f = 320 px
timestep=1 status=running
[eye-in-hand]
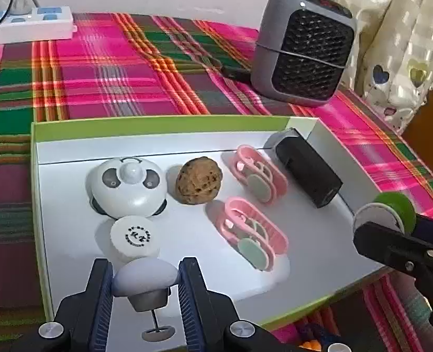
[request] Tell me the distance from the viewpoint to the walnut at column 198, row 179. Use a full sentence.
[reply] The walnut at column 198, row 179 sits 19.3 centimetres from the camera.
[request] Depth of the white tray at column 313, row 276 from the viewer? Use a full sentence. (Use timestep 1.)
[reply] The depth at the white tray at column 313, row 276 is 20.0 centimetres.
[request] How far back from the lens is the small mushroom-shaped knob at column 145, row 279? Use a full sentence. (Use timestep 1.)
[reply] The distance from the camera to the small mushroom-shaped knob at column 145, row 279 is 10.5 centimetres.
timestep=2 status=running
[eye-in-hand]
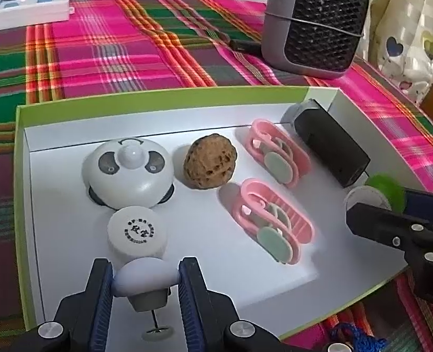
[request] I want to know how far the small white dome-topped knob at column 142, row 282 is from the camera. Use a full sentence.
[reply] The distance between the lens and the small white dome-topped knob at column 142, row 282 is 10.4 centimetres.
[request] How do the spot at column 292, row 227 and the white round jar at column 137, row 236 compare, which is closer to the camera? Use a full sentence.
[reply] The spot at column 292, row 227 and the white round jar at column 137, row 236 differ in depth, and the closer of them is the white round jar at column 137, row 236.
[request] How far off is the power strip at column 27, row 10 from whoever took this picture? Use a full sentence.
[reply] The camera is separated from the power strip at column 27, row 10 by 28.6 centimetres.
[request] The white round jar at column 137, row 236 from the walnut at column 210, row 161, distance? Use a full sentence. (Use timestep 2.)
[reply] The actual distance between the white round jar at column 137, row 236 and the walnut at column 210, row 161 is close to 5.8 centimetres.
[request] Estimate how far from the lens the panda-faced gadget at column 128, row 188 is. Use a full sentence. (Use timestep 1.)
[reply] Looking through the camera, the panda-faced gadget at column 128, row 188 is about 17.9 centimetres away.
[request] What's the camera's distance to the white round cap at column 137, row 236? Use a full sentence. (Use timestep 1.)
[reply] The depth of the white round cap at column 137, row 236 is 15.6 centimetres.
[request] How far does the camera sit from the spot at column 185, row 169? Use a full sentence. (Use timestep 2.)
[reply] The spot at column 185, row 169 lies at roughly 17.4 centimetres from the camera.
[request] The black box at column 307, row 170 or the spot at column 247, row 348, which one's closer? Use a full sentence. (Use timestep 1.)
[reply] Of the black box at column 307, row 170 and the spot at column 247, row 348, the one nearer the lens is the spot at column 247, row 348.
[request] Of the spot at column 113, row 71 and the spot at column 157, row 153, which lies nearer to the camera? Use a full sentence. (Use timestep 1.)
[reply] For the spot at column 113, row 71 versus the spot at column 157, row 153, closer to the camera is the spot at column 157, row 153.
